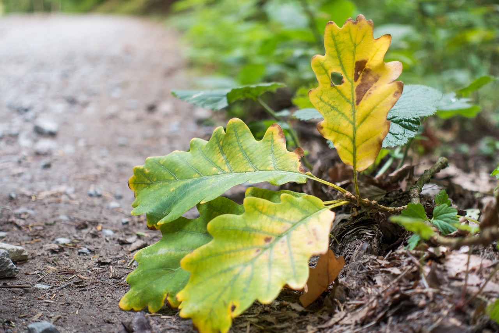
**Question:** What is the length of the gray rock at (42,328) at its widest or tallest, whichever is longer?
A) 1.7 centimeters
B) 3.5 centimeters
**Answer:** A) 1.7 centimeters

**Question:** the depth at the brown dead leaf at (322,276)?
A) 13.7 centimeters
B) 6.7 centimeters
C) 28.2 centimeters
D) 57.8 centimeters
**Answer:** C) 28.2 centimeters

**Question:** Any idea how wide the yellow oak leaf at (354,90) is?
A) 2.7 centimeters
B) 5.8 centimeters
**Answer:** B) 5.8 centimeters

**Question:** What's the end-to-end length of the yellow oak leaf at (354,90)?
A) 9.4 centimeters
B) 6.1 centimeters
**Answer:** A) 9.4 centimeters

